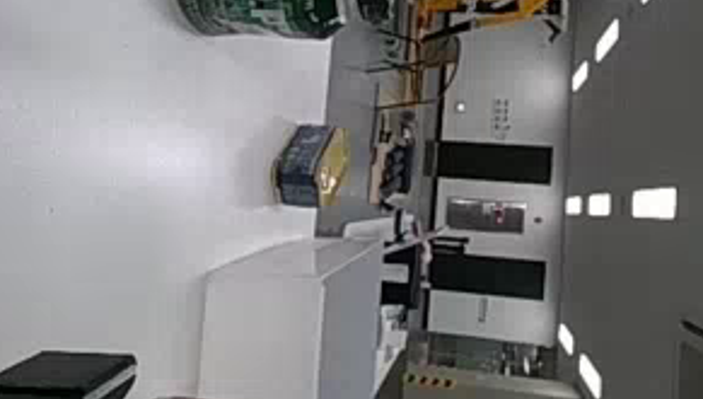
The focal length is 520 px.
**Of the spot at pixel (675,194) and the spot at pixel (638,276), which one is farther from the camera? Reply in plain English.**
Of the spot at pixel (638,276) and the spot at pixel (675,194), the more distant from the viewpoint is the spot at pixel (638,276).

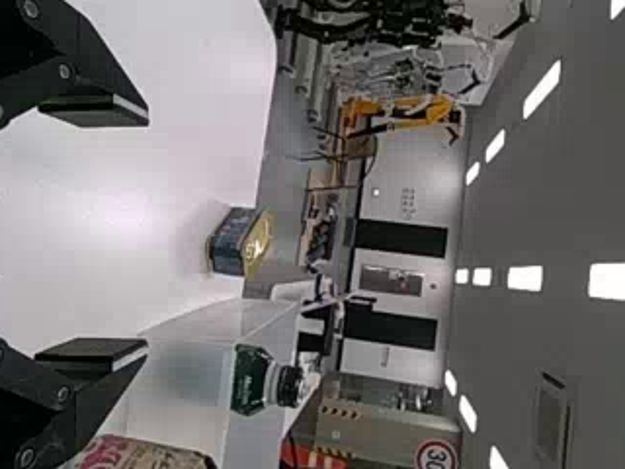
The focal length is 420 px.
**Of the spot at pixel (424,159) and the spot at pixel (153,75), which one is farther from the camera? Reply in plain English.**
Of the spot at pixel (153,75) and the spot at pixel (424,159), the more distant from the viewpoint is the spot at pixel (424,159).

